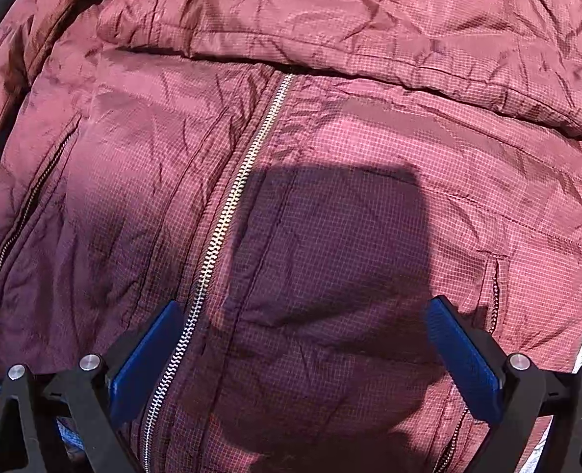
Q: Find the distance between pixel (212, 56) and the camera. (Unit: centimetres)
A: 25.1 centimetres.
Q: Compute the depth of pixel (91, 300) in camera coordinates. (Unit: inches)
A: 8.2 inches.
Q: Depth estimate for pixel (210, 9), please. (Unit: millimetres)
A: 223 millimetres.
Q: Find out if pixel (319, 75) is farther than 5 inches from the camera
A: Yes.
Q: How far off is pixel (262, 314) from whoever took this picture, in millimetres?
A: 200 millimetres.
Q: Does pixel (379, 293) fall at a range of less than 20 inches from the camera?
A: Yes.
